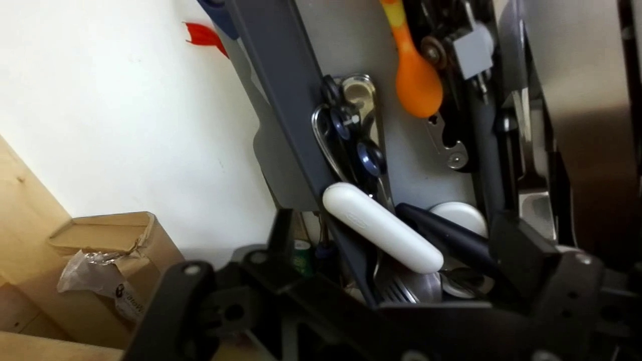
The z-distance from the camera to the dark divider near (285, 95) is 9 inches.
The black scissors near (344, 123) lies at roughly 9 inches from the camera.
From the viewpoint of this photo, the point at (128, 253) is 16 inches away.
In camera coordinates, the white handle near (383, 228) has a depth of 10 inches.
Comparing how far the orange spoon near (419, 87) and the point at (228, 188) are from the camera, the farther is the point at (228, 188).
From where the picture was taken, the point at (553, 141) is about 8 inches away.
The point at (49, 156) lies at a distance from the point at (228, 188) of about 9 inches.
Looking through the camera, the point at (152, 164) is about 15 inches away.
